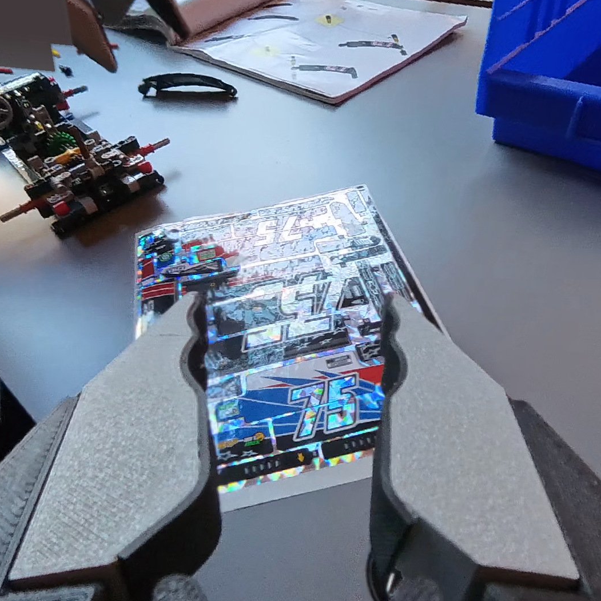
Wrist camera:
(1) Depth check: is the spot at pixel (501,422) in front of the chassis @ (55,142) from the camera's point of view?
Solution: Yes.
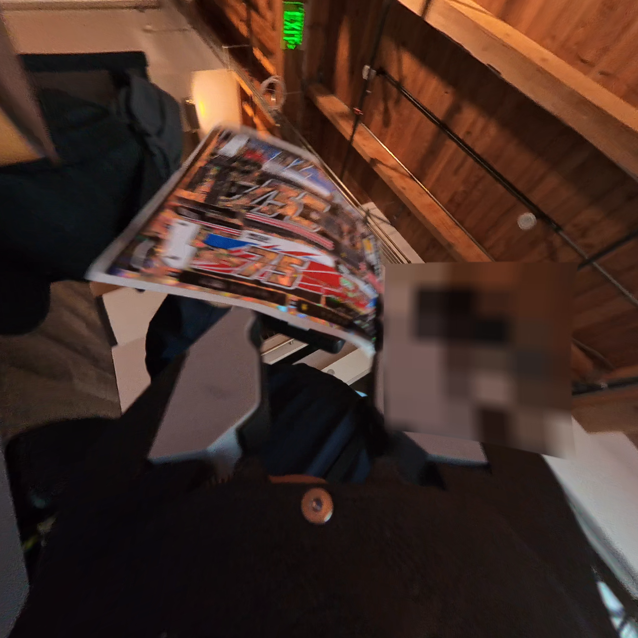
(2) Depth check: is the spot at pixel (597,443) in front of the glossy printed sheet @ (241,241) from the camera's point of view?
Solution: No.
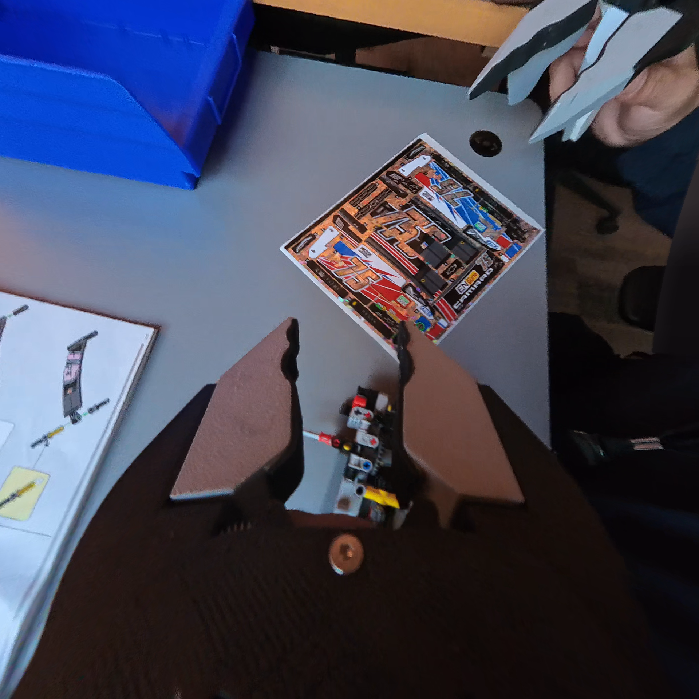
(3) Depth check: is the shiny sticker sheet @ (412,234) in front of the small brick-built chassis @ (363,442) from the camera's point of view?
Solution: No.
